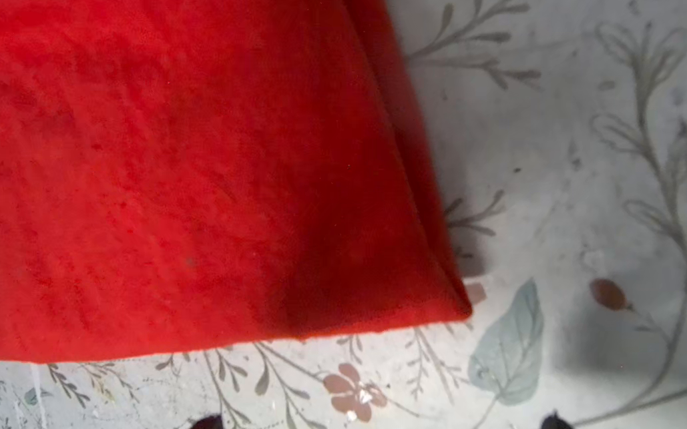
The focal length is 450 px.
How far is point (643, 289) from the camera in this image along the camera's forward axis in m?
0.09

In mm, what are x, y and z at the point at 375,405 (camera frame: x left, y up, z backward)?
(-10, -52, -135)

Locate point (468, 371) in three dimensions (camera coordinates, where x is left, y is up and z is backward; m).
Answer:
(-0.033, -0.038, -0.117)

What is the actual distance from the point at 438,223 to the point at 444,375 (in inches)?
1.61

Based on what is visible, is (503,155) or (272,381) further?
(272,381)

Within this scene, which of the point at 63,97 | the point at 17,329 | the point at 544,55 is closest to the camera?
the point at 544,55

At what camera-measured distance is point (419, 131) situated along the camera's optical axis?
0.337 ft

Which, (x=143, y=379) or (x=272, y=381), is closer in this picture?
(x=272, y=381)

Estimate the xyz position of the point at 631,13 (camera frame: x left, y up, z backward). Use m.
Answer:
(-0.054, 0.036, -0.078)

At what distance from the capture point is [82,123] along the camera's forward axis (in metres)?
0.13

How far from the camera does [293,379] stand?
0.15 m

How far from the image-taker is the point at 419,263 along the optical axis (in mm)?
101

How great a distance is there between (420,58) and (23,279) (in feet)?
0.47

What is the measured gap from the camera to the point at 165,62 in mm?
107

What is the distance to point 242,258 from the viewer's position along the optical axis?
11.1 cm

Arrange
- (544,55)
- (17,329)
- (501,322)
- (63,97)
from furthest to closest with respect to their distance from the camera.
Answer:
1. (17,329)
2. (63,97)
3. (501,322)
4. (544,55)

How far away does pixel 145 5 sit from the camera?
10.3 centimetres

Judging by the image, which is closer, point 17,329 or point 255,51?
point 255,51

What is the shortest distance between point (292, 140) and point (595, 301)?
75 mm

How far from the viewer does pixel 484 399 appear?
117mm

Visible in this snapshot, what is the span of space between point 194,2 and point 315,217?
0.05 m

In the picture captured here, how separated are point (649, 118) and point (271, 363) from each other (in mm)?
123
